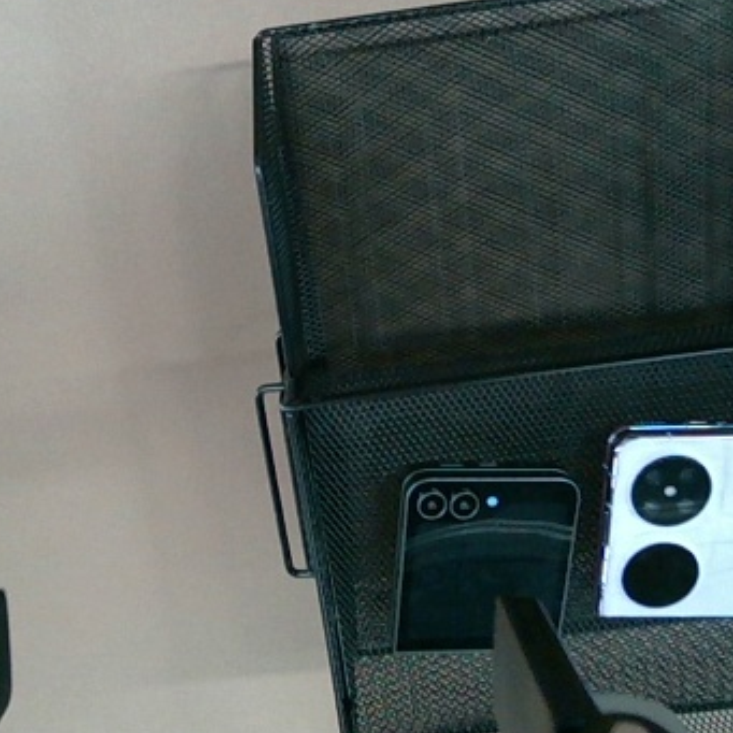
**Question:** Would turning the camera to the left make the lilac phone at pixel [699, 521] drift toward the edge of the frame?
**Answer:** Yes.

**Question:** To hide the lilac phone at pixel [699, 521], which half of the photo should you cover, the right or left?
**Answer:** Right.

